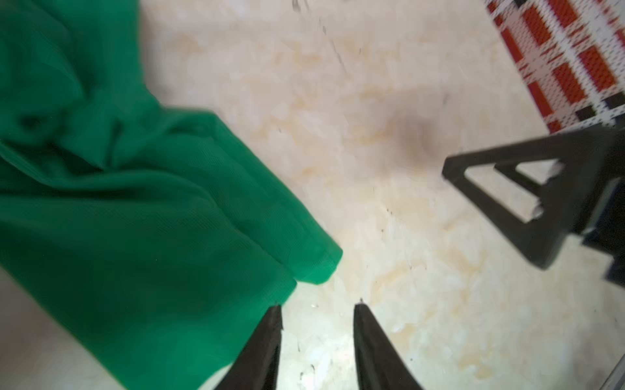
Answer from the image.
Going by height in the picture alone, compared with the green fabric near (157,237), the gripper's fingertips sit lower.
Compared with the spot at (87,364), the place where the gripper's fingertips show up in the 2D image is higher.
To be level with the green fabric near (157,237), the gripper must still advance 71 mm.
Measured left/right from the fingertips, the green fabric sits 116 mm to the left.
